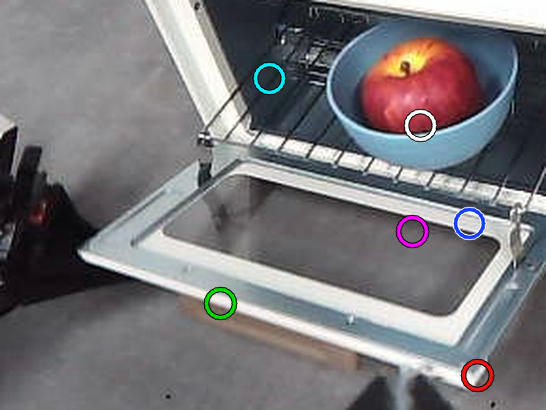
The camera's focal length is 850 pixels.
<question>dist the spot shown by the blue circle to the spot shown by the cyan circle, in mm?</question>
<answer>Roughly 189 mm in a straight line.</answer>
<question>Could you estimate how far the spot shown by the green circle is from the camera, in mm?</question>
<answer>I'd estimate 546 mm.</answer>
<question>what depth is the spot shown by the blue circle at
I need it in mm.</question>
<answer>Close to 574 mm.</answer>
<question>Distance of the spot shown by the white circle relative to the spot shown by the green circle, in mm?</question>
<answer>I'd say 169 mm.</answer>
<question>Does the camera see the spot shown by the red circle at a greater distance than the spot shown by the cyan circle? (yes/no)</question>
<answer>no</answer>
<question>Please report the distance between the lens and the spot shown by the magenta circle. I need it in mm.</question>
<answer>Roughly 630 mm from the viewpoint.</answer>
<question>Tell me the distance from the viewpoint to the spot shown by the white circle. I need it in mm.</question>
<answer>532 mm, roughly.</answer>
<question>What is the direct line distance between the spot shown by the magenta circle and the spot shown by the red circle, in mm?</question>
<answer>Estimated: 186 mm.</answer>
